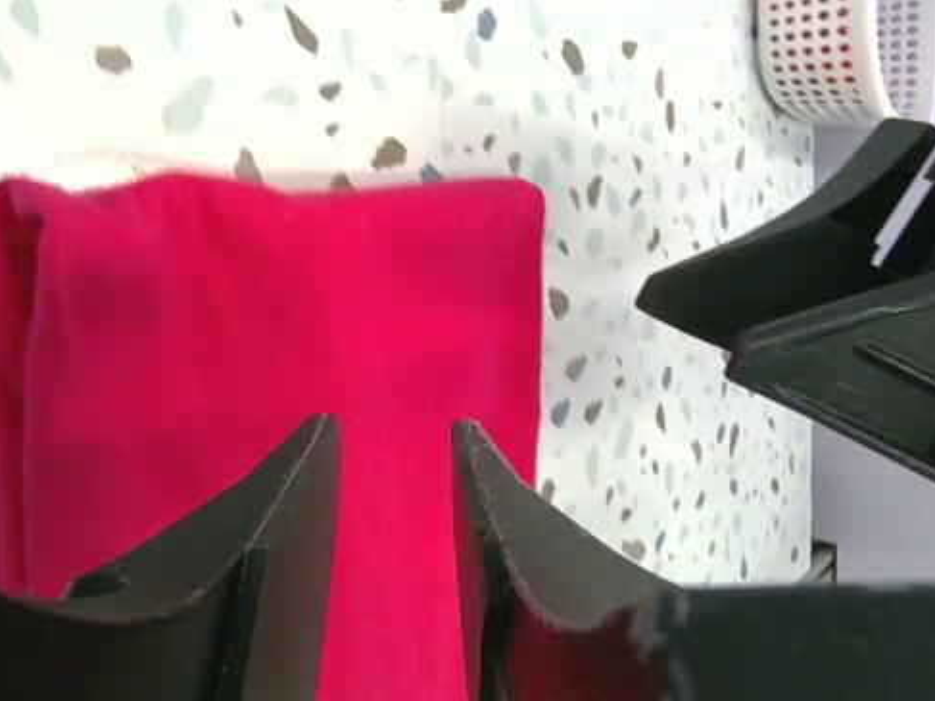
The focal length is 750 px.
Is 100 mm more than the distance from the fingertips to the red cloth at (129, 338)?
yes
